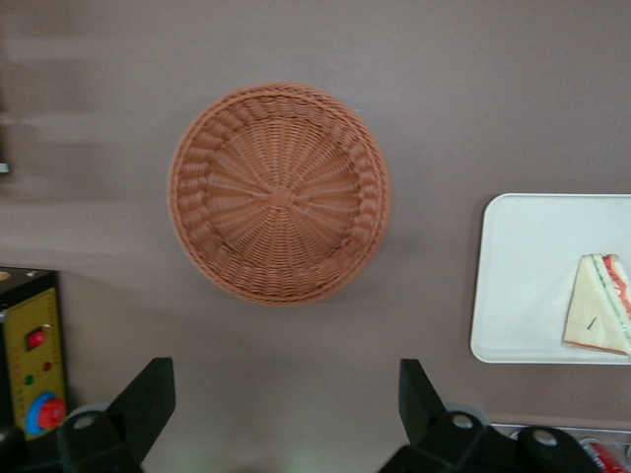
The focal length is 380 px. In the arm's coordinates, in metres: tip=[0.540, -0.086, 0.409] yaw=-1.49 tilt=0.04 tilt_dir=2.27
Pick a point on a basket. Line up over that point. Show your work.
Basket: pixel (279, 182)
Going straight down, the gripper lands at: (316, 226)
Gap right in the picture: about -0.051 m
Gap up in the picture: about 0.062 m
Picture right, in the arm's axes = (cos(yaw), sin(yaw)) = (cos(-1.49), sin(-1.49)) = (0.081, -0.997)
Picture up, in the arm's axes = (-sin(yaw), cos(yaw)) = (0.997, 0.081)
Move = gap right * picture right + gap up * picture up = -0.051 * (0.081, -0.997) + 0.062 * (0.997, 0.081) = (0.058, 0.056) m
Goal = tip + move = (0.540, -0.086) + (0.058, 0.056) = (0.598, -0.030) m
Distance to move = sqrt(0.058^2 + 0.056^2) = 0.081 m
Lined up already (within 0.02 m)? 0.081 >= 0.02, so no
